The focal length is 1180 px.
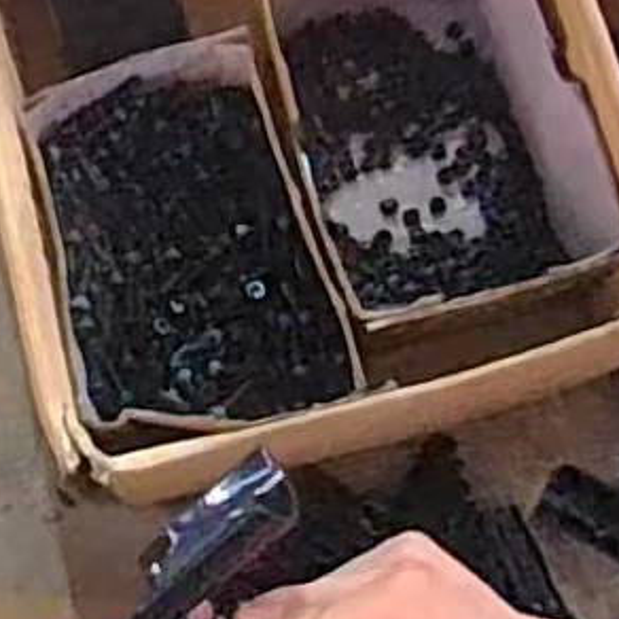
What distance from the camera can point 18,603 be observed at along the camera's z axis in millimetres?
635

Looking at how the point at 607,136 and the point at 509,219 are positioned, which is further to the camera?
the point at 509,219

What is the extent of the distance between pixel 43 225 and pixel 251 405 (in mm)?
135

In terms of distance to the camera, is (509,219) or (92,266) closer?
(92,266)

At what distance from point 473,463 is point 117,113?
0.27 m

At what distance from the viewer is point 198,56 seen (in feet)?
1.98

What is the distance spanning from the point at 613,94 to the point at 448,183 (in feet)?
0.43

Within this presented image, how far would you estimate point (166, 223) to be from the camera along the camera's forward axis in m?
0.61

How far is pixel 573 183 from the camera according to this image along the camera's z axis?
2.035 feet

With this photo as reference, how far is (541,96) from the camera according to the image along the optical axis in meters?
0.63

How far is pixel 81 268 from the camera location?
58.9 centimetres

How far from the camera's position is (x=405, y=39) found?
0.70 metres

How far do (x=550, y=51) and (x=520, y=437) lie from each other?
0.675ft

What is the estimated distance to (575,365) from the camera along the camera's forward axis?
1.792ft

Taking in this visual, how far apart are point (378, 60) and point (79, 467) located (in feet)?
1.03

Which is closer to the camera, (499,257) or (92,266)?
(92,266)

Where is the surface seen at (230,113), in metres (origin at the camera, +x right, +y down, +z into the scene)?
(-0.043, -0.105, 0.626)

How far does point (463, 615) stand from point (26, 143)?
36.6 centimetres

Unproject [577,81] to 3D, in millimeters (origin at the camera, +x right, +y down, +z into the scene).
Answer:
(134, -114, 594)

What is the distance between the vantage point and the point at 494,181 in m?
0.68

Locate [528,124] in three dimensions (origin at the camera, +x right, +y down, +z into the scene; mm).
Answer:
(121, -103, 660)
